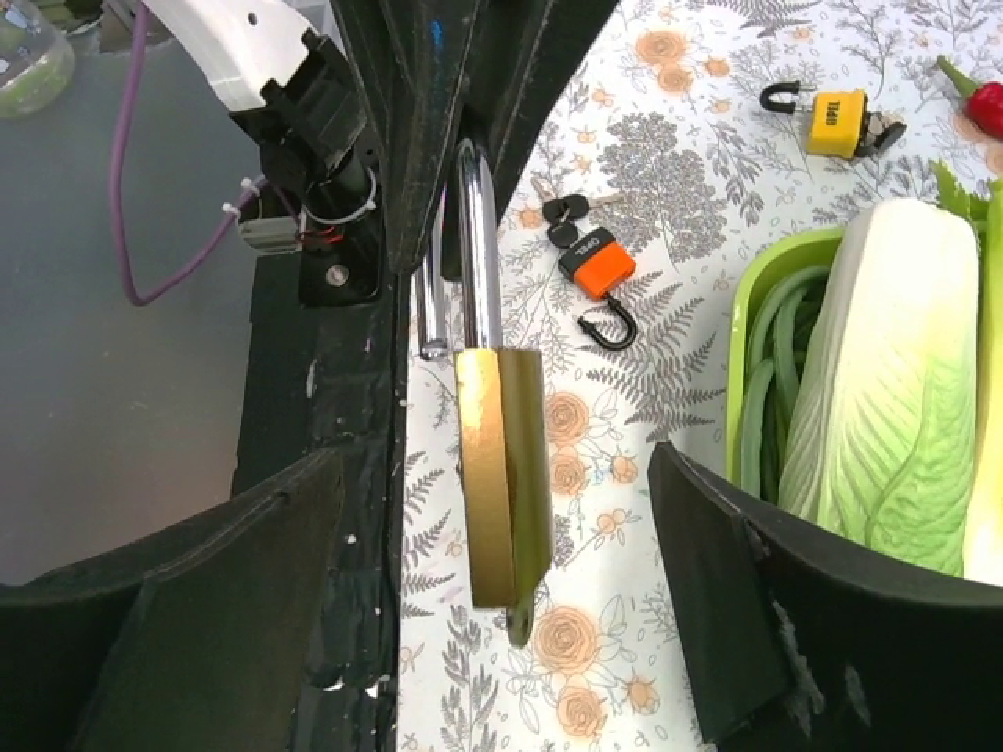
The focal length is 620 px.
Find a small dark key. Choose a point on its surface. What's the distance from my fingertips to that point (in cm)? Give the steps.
Where the fingertips would meet: pixel (496, 462), depth ≈ 14.9 cm
Small dark key: pixel (572, 207), depth ≈ 49.1 cm
Ahead = object depth − fingertip depth = 49.1 − 14.9 = 34.2 cm
Right of the fingertips ≈ 5.8 cm
Down from the fingertips ≈ -15.9 cm
Total distance = √(ahead² + right² + down²) = √(34.2² + 5.8² + (-15.9)²) = 38.2 cm
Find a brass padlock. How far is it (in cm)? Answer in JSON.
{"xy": [499, 383], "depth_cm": 11.6}
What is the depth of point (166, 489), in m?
0.46
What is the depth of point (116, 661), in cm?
6.2
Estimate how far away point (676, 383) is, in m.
0.44
